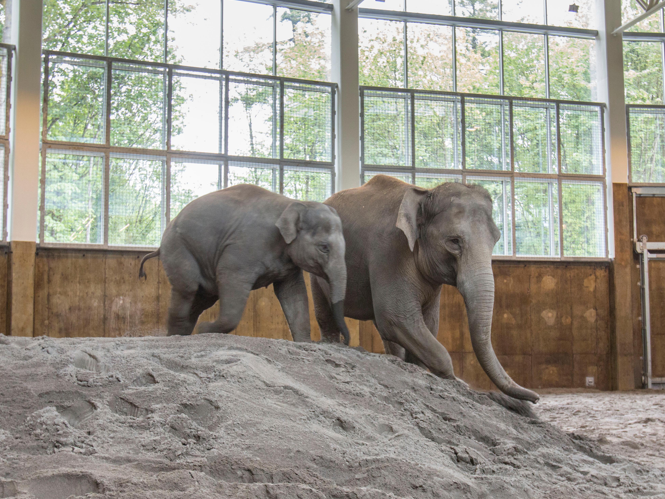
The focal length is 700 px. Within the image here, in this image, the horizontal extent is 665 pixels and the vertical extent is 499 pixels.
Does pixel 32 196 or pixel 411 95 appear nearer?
pixel 32 196

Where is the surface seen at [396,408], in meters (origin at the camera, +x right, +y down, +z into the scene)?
(0.42, 1.04, 4.54)

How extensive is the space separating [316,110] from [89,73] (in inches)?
159

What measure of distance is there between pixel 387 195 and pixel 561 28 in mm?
9979

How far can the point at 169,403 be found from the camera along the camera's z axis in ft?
12.1

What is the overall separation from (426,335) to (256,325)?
21.1 feet

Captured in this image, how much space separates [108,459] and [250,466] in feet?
2.00

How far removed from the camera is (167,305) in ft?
38.0

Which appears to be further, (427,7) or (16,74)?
(427,7)

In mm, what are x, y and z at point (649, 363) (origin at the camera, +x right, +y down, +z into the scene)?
(6307, 2270, 13558)

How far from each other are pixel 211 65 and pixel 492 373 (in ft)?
30.6

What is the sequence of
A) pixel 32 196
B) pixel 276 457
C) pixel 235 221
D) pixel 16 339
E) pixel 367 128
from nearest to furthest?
pixel 276 457 < pixel 16 339 < pixel 235 221 < pixel 32 196 < pixel 367 128

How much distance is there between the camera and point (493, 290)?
5727 millimetres

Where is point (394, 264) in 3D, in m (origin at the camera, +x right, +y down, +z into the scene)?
(0.57, 0.14, 6.39)

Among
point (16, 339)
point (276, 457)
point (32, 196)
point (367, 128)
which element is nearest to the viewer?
point (276, 457)

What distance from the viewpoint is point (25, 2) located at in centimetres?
1195

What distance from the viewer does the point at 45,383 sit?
3753 mm

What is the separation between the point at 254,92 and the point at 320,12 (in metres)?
2.36

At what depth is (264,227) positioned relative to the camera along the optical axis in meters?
6.87

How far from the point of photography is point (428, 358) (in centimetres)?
615

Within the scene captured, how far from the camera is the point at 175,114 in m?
12.6

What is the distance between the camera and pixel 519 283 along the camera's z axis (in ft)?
44.3

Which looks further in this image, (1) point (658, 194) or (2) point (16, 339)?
(1) point (658, 194)
